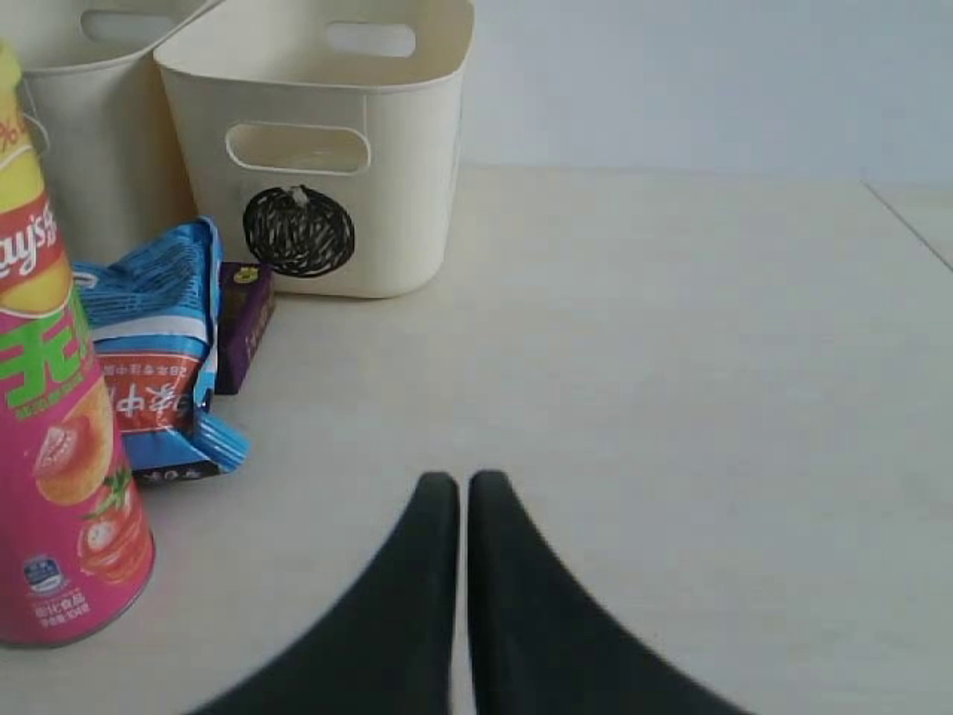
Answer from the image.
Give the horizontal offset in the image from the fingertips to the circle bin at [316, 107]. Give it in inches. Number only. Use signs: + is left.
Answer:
3.1
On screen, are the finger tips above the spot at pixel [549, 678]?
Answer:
Yes
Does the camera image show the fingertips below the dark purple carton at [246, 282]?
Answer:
Yes
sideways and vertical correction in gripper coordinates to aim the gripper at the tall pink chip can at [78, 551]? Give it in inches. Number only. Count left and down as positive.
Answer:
5.3, 3.6
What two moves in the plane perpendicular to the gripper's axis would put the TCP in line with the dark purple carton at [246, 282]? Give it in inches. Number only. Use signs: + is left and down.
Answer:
5.1, 2.1
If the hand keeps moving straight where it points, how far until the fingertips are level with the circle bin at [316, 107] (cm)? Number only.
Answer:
30.4
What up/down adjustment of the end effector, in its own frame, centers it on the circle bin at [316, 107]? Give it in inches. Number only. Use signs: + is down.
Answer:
-1.7
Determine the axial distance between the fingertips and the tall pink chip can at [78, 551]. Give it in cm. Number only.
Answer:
11.4
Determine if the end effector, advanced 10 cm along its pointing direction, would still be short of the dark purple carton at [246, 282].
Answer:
Yes
